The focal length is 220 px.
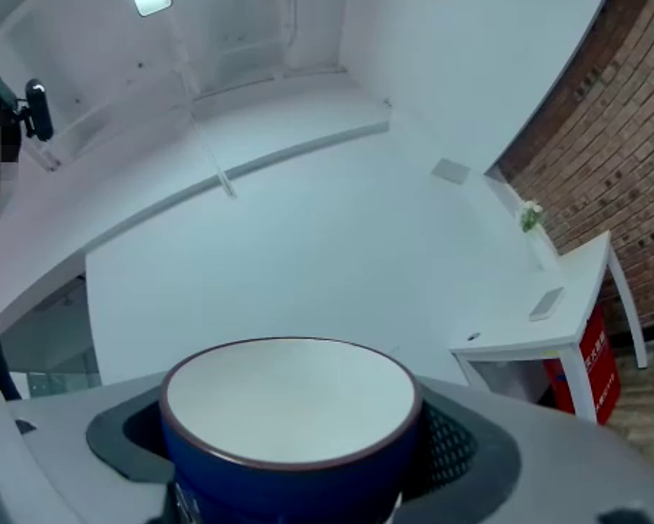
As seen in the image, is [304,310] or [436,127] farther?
[436,127]

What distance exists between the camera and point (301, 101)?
4.148ft

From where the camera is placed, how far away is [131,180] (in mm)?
889

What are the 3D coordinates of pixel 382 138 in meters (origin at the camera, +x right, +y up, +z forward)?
(0.372, 0.788, 1.296)

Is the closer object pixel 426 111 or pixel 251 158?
pixel 251 158

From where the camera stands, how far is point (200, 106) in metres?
1.145

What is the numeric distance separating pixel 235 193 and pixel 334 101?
97.7 cm

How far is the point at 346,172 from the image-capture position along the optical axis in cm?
113.6

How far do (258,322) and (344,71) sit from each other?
1985 mm

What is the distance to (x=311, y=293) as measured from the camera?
0.874 meters

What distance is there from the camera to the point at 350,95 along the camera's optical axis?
1.365 m

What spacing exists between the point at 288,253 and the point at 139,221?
805 mm

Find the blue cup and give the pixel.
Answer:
(288, 401)

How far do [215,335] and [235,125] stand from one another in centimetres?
117.8

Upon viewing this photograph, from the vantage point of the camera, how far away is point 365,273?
3.086ft

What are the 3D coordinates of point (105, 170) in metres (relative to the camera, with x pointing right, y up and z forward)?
(-1.363, 0.588, 0.886)

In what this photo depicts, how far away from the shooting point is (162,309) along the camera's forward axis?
2.448 feet

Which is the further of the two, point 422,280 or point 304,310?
point 422,280
